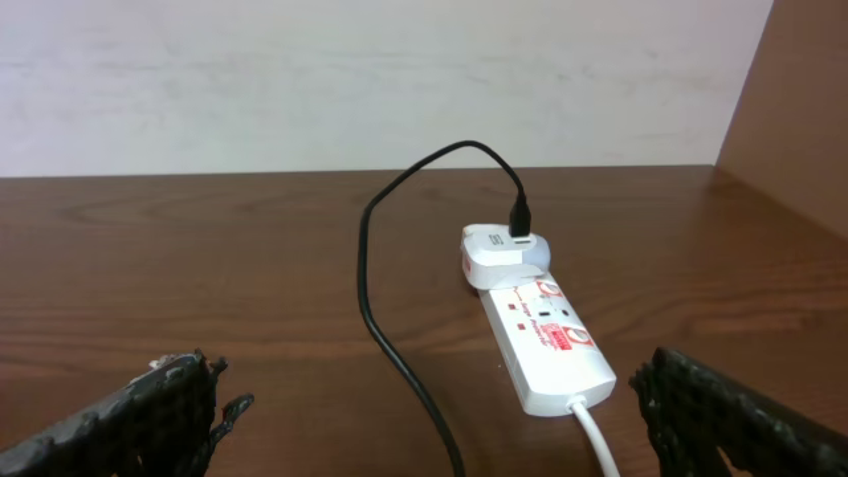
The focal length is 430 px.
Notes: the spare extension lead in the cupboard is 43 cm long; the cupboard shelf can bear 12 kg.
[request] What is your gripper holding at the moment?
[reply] My gripper isn't holding anything; its two dark fingers are apart.
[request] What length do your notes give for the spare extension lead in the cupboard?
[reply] The notes give its length as 43 cm.
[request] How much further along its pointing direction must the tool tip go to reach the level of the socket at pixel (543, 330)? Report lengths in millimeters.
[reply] 173 mm
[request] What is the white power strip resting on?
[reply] A brown wooden surface.
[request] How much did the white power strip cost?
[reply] I can't tell the power strip's price from this photo.
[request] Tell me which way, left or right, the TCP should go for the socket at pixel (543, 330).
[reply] right
